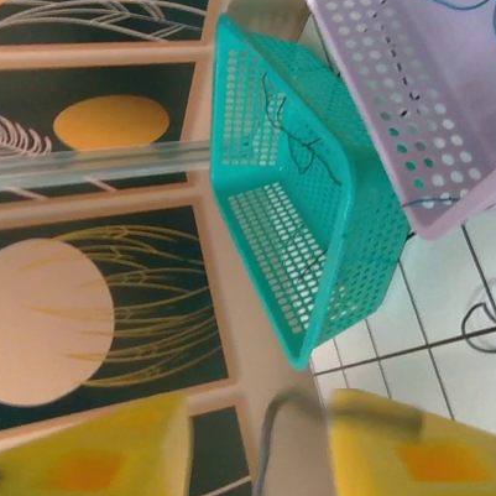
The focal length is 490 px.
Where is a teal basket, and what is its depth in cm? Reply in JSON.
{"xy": [313, 214], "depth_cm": 63.9}
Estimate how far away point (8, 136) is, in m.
0.737
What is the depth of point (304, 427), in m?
0.784
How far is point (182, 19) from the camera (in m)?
0.598
